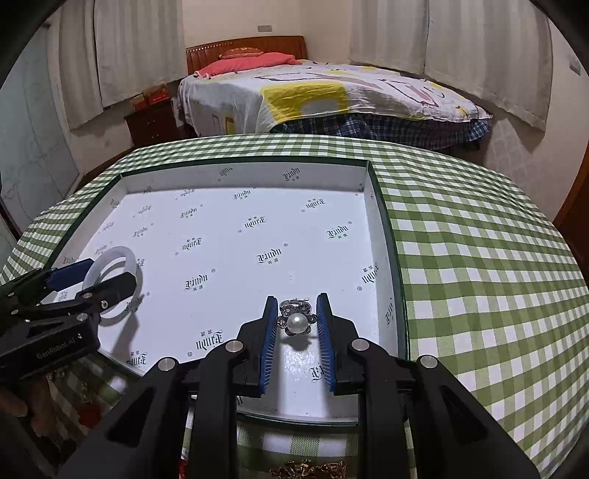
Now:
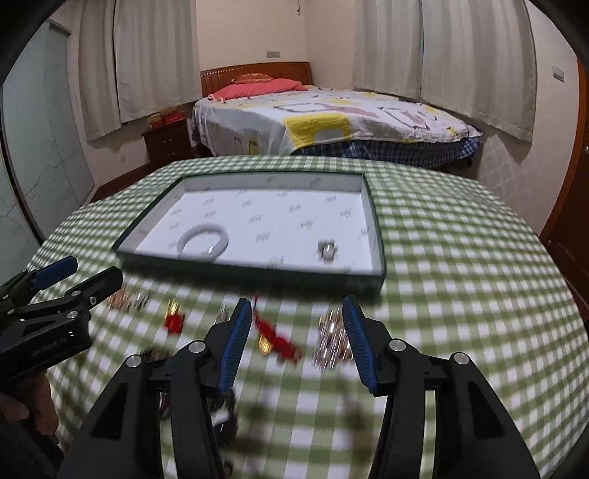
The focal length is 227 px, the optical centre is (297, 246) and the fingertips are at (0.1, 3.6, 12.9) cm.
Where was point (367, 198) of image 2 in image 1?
[373, 197]
